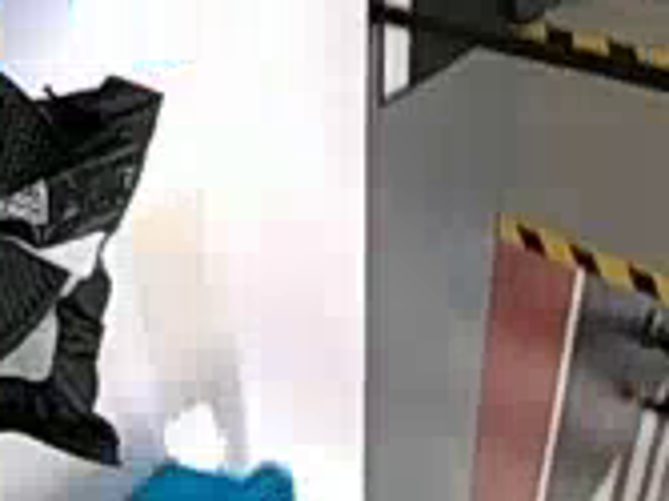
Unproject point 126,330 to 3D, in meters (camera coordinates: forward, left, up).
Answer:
(0.472, 0.112, -0.043)

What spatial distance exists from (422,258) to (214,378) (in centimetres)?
196.1

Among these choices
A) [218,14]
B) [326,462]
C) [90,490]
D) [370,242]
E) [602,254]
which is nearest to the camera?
[218,14]

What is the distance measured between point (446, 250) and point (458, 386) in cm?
67.6

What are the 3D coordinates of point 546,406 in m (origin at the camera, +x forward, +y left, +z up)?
(4.007, -0.977, -0.717)

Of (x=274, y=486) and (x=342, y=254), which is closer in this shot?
(x=274, y=486)

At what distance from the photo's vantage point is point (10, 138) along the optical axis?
0.556ft

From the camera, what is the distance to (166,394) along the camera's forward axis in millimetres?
518

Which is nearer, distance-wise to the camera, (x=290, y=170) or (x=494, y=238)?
(x=290, y=170)

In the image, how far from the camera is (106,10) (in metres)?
0.39

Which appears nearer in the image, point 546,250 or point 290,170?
point 290,170

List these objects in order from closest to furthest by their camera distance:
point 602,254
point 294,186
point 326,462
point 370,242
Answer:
point 294,186, point 326,462, point 370,242, point 602,254

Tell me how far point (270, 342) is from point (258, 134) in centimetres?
15.6

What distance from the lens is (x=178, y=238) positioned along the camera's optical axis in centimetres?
47.8

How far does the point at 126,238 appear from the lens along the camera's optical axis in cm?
44.7

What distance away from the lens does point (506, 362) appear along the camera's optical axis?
10.970 ft

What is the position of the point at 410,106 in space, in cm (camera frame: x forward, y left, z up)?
(213.6, -18.9, 35.8)

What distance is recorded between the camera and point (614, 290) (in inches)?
166.04

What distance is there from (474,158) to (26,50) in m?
2.23

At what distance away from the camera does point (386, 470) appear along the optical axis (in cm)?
280.8

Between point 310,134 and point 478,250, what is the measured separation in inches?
89.78

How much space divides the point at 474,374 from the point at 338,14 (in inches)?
107.32

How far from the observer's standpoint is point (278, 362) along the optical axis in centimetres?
60.4
